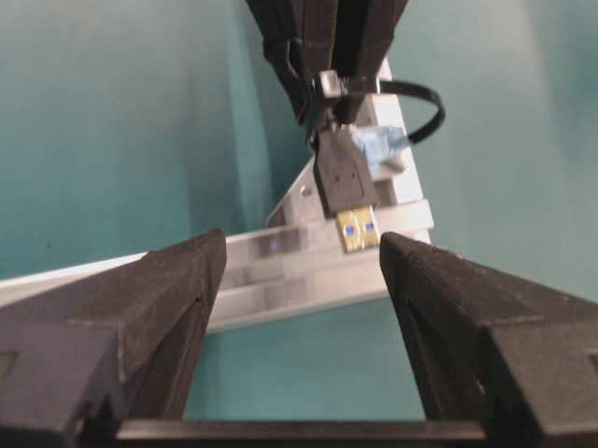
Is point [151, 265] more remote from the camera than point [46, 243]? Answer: no
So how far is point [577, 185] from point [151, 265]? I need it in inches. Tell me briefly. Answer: Approximately 8 inches.
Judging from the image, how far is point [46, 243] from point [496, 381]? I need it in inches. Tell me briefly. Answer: Around 8 inches, point to point.
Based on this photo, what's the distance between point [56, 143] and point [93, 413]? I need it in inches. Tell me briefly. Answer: Best guess: 7 inches.
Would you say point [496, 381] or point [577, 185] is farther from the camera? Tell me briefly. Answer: Point [577, 185].
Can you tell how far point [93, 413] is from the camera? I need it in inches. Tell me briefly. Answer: I'd estimate 3 inches.
